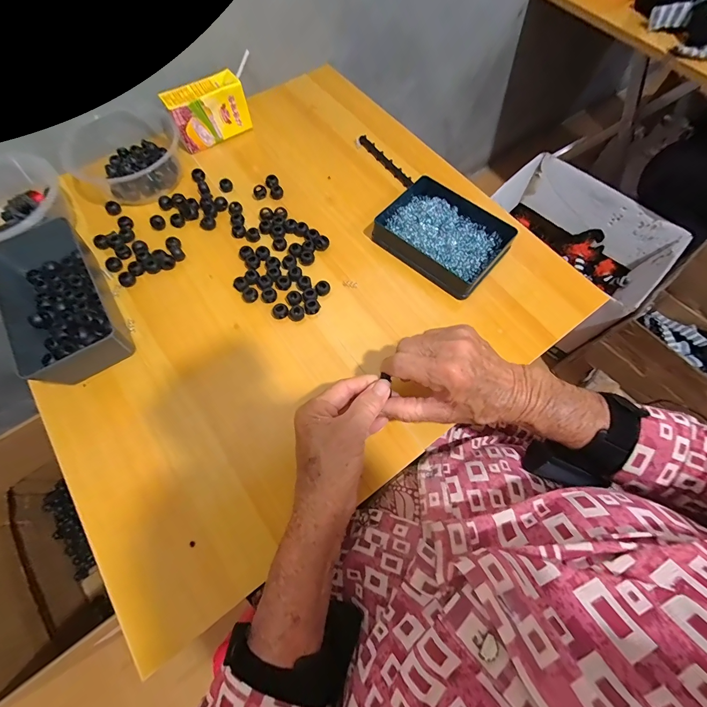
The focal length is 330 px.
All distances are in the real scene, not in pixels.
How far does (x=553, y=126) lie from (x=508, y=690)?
1863 millimetres

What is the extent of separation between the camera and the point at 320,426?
0.865 ft

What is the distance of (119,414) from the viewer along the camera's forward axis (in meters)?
0.34

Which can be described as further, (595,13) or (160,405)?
(595,13)

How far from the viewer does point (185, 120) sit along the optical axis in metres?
0.45

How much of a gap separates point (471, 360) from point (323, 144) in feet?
1.39

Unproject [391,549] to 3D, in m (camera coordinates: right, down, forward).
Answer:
(0.031, 0.159, 0.268)

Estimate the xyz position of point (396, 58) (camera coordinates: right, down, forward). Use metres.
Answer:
(0.085, -0.579, 0.644)

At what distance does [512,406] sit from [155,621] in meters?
0.35

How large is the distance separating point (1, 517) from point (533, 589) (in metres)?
0.89

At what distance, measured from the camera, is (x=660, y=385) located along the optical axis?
65.8 centimetres

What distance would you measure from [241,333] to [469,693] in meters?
0.34

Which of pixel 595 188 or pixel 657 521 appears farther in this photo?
pixel 595 188

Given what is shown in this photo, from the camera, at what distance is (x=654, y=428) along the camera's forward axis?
26.2 cm

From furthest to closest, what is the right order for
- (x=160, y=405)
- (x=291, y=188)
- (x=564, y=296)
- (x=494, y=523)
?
1. (x=291, y=188)
2. (x=564, y=296)
3. (x=160, y=405)
4. (x=494, y=523)

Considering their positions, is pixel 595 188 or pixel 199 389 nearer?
pixel 199 389

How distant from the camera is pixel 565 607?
0.17 m

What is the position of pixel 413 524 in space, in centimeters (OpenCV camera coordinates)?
(5.0, 14.3, 27.4)

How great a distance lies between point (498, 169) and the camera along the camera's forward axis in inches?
68.06

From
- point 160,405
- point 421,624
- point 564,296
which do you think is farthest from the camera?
point 564,296

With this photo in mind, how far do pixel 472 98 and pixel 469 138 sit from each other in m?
0.11

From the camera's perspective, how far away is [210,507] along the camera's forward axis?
30.5cm

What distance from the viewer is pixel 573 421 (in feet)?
0.89
